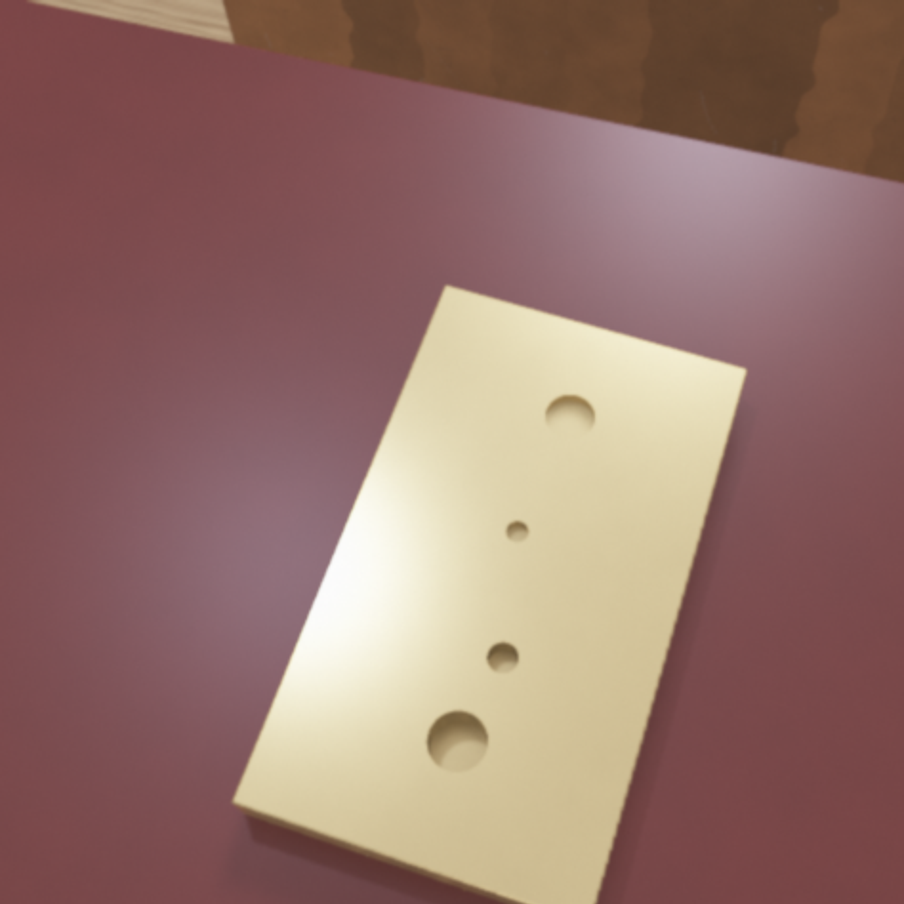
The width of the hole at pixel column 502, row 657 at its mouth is 9 mm.
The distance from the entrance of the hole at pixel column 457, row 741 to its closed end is 13 mm.
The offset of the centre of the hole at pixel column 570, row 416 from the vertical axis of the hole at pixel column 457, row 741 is 106 mm.
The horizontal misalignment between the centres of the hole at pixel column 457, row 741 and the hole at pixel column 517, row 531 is 64 mm.
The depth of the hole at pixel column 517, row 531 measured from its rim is 4 mm.
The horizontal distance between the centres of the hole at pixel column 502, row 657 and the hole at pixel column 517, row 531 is 39 mm.
